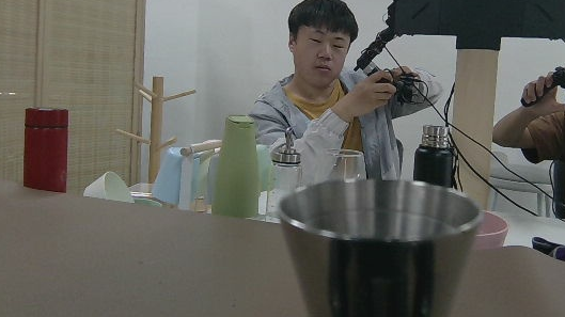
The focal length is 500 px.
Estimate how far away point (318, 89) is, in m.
1.463
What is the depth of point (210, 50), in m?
2.719
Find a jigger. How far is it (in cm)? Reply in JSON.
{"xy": [379, 249], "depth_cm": 19.9}
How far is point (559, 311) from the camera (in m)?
0.434
